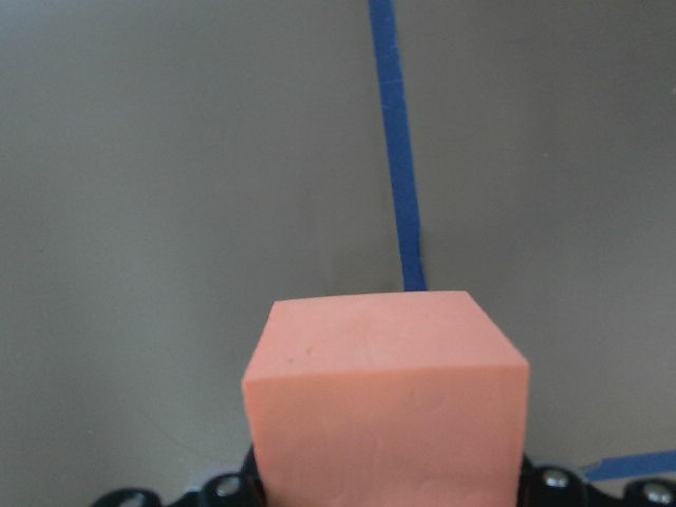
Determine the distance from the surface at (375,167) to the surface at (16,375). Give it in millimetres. Around 179 millimetres.
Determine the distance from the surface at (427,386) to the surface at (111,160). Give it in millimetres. Around 163 millimetres.
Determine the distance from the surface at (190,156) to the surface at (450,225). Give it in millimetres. Around 110 millimetres.
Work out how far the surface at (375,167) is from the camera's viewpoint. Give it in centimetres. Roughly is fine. Its depth is about 20 centimetres.
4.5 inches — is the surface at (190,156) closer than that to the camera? No.
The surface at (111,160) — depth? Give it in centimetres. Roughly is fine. 20 centimetres or so.
